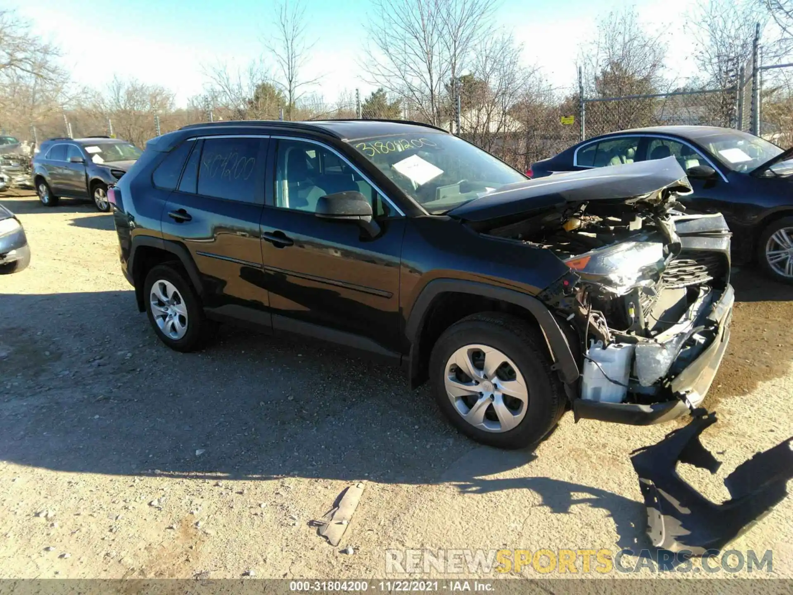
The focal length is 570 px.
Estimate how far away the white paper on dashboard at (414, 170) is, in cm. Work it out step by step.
Edges: (392, 166), (443, 173)
True span ≈ 34.8 cm
Span in pixels = √((443 − 392)² + (173 − 166)²) = 51 px
Distance from the camera = focal length × true span ÷ span in pixels = 570 × 34.8 ÷ 51 = 388.9 cm
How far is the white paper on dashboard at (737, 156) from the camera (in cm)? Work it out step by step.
Edges: (718, 151), (751, 159)
True span ≈ 38.0 cm
Span in pixels = √((751 − 718)² + (159 − 151)²) = 34 px
Distance from the camera = focal length × true span ÷ span in pixels = 570 × 38.0 ÷ 34 = 637.1 cm
